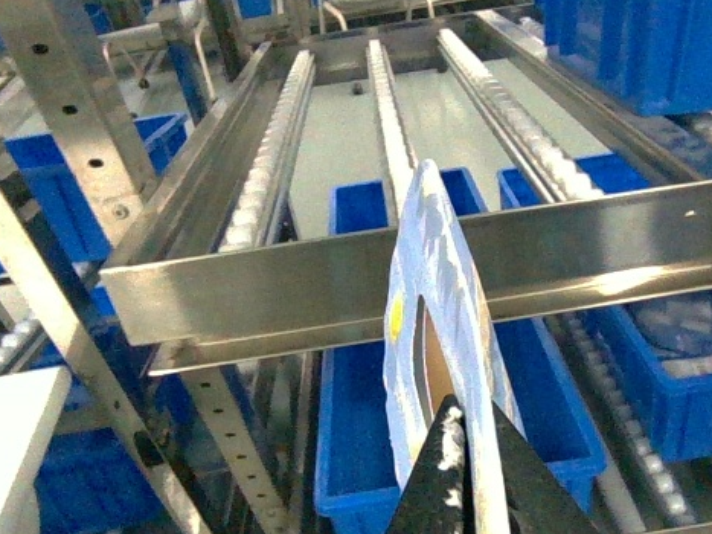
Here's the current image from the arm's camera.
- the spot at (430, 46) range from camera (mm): 1313
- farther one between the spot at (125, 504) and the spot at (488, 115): spot at (125, 504)
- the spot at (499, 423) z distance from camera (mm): 84
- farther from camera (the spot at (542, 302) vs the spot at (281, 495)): spot at (281, 495)
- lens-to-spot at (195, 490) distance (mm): 850
